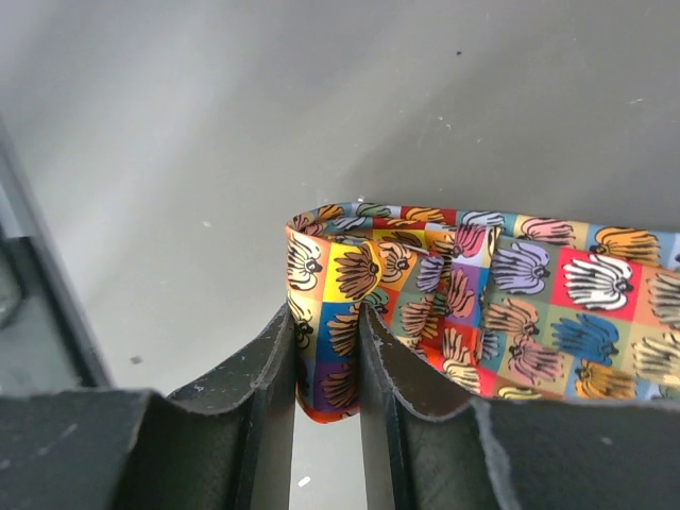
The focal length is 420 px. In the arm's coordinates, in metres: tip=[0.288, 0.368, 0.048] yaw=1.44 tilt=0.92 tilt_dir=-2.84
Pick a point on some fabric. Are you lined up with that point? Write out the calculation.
Fabric: at (525, 307)
Going straight down, the gripper lands at: (371, 300)
Offset right in the picture ≈ 0.063 m
Offset up in the picture ≈ 0.005 m
Picture right, in the arm's axes = (cos(yaw), sin(yaw)) = (cos(1.44), sin(1.44)) = (0.130, 0.991)
Picture up, in the arm's axes = (-sin(yaw), cos(yaw)) = (-0.991, 0.130)
Move = offset right × picture right + offset up × picture up = 0.063 × (0.130, 0.991) + 0.005 × (-0.991, 0.130) = (0.003, 0.063) m
New position = tip + move = (0.288, 0.368) + (0.003, 0.063) = (0.291, 0.431) m
Distance to move = √(0.003² + 0.063²) = 0.063 m
Lined up (within 0.02 m)? 0.063 ≥ 0.02, so no
